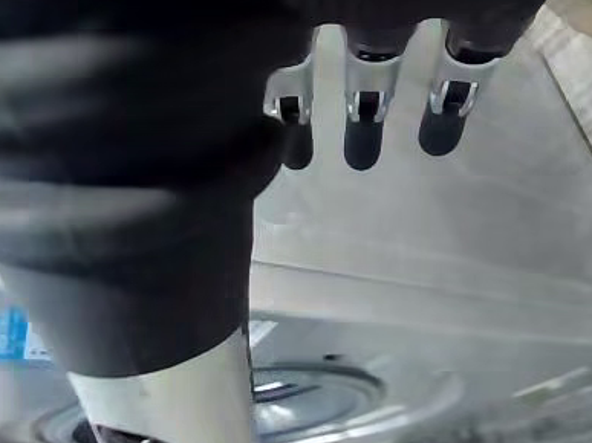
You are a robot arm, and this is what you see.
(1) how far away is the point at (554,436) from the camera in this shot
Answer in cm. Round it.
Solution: 58 cm
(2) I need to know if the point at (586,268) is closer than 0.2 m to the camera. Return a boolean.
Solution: False
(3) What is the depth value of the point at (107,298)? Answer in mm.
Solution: 62 mm
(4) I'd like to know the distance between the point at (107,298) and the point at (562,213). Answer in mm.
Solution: 533 mm
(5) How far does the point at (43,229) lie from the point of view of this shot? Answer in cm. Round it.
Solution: 5 cm
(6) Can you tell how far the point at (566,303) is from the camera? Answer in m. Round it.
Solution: 0.40 m
